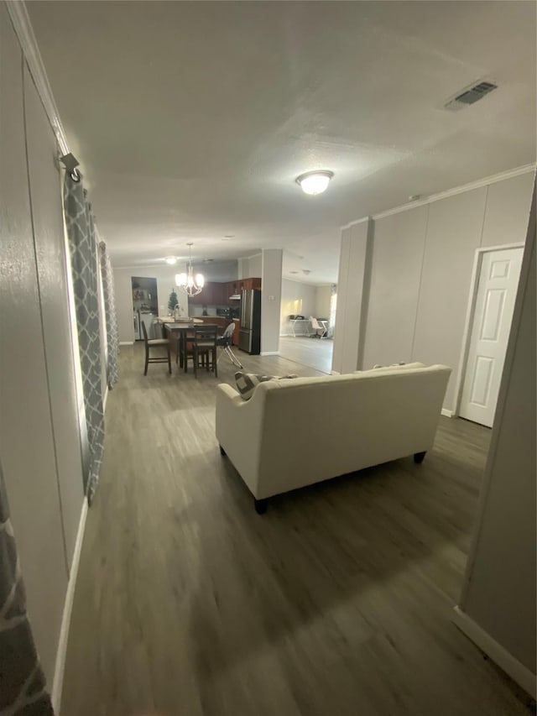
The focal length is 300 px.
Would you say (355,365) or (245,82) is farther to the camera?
(355,365)

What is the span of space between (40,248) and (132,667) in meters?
1.67

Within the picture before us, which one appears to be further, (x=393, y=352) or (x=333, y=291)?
(x=333, y=291)

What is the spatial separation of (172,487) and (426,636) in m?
1.68

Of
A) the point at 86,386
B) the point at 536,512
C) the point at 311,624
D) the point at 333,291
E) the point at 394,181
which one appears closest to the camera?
the point at 536,512

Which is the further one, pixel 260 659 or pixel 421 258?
pixel 421 258

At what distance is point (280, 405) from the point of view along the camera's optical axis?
174 centimetres

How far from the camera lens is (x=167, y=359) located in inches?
221

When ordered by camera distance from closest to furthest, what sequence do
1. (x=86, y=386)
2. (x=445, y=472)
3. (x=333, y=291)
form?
(x=86, y=386)
(x=445, y=472)
(x=333, y=291)

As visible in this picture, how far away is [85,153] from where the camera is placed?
84.8 inches

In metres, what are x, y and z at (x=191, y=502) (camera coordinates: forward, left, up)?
(2.05, 0.53, -0.99)

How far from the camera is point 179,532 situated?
1.79 m

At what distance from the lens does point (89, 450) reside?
209cm

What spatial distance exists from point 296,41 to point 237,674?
8.36ft

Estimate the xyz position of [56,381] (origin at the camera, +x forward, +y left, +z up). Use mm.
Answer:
(1387, 979, -109)

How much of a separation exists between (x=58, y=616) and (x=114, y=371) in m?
3.72

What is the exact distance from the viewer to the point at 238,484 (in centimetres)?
225

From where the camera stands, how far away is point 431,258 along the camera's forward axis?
12.2 feet

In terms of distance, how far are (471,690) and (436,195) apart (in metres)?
4.15

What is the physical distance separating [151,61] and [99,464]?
232cm

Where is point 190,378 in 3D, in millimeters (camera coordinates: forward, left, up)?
(4961, 1283, -347)

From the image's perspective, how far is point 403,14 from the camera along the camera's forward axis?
117cm

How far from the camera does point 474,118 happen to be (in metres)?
1.90
